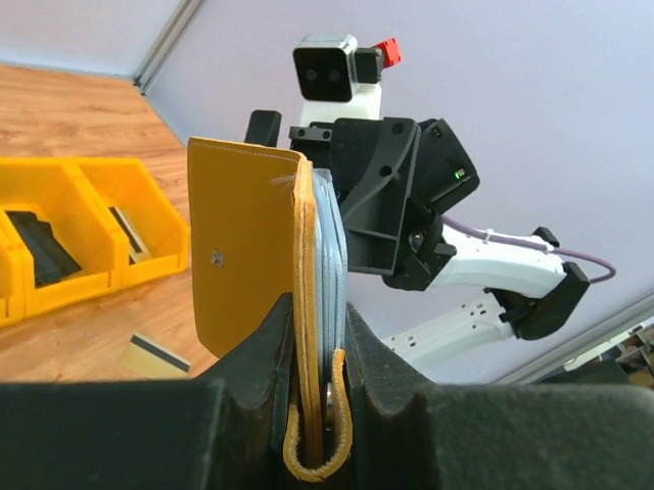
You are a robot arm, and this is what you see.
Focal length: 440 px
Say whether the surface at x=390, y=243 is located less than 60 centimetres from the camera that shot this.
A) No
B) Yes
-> B) Yes
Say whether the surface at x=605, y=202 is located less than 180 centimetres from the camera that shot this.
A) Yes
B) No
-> A) Yes
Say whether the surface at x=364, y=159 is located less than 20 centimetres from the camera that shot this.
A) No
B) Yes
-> A) No
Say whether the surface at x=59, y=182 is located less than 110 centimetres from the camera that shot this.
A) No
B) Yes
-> B) Yes
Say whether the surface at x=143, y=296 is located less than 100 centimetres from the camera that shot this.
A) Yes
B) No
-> A) Yes
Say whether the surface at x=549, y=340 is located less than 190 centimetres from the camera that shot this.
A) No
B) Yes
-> B) Yes
